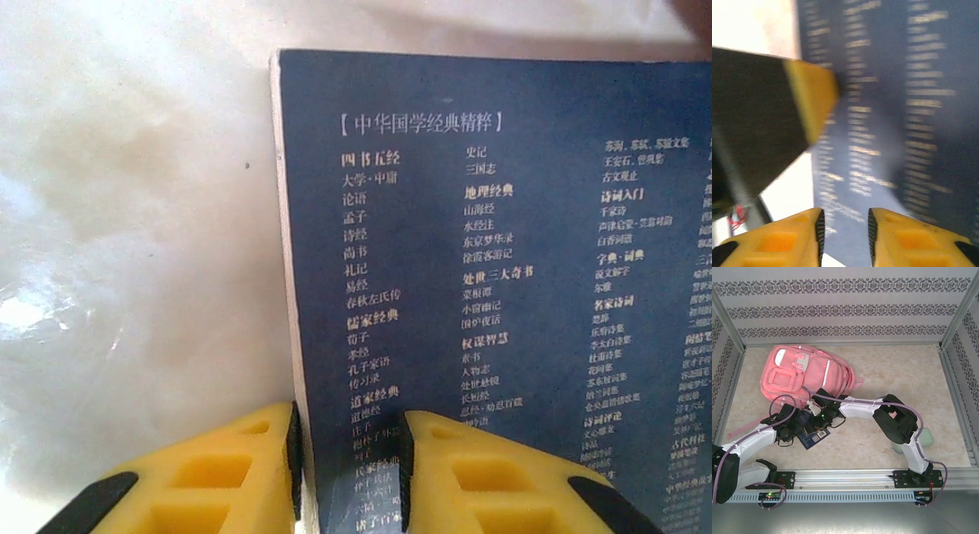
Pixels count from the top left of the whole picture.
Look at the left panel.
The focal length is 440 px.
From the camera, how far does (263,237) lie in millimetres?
88

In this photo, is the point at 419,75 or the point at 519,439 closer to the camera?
the point at 419,75

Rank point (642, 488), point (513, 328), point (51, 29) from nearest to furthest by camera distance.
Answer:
point (51, 29), point (513, 328), point (642, 488)

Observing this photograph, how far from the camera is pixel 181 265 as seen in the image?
0.282 feet

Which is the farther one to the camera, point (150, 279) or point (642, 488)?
point (642, 488)

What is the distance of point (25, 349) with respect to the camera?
83mm

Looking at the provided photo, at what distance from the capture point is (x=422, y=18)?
0.286 ft

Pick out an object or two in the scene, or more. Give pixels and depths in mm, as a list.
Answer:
- navy book (499, 278): 95 mm

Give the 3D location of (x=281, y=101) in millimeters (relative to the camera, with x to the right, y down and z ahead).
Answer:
(-12, -30, 76)

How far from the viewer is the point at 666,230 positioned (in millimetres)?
103

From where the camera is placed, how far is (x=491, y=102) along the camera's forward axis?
8.6 cm

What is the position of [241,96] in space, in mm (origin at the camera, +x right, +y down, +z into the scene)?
(-20, -33, 82)

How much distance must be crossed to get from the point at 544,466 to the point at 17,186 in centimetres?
10.1

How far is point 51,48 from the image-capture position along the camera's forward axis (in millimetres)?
75

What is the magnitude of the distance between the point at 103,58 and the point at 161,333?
0.170 ft

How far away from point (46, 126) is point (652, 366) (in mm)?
145

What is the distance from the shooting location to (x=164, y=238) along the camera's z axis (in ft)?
0.277

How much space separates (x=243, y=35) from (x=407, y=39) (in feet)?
0.106
